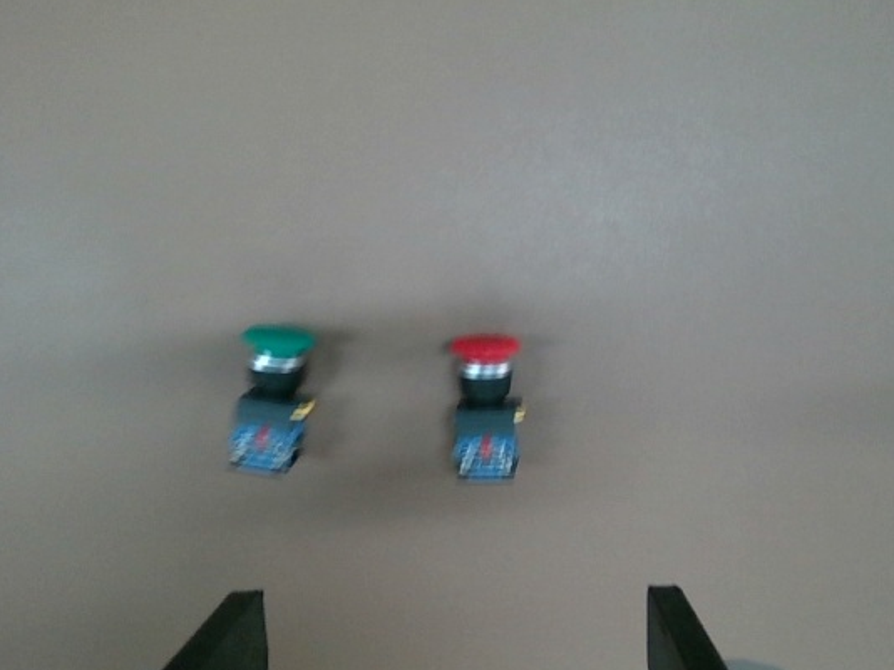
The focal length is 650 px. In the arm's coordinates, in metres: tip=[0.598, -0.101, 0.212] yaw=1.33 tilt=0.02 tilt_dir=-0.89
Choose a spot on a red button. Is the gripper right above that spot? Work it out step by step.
Red button: pixel (488, 397)
Spot straight below the gripper: (480, 423)
Error right in the image ≈ 0.005 m
Error up in the image ≈ 0.014 m
Image right, in the arm's axes = (cos(yaw), sin(yaw)) = (cos(1.33), sin(1.33)) = (0.238, 0.971)
Image up, in the arm's axes = (-sin(yaw), cos(yaw)) = (-0.971, 0.238)
Move = error right * image right + error up * image up = 0.005 * (0.238, 0.971) + 0.014 * (-0.971, 0.238) = (-0.012, 0.008) m
Goal = tip + move = (0.598, -0.101) + (-0.012, 0.008) = (0.586, -0.093) m
Length of the move = sqrt((-0.012)^2 + 0.008^2) = 0.014 m
Lined up (within 0.02 m)? 0.014 < 0.02, so yes
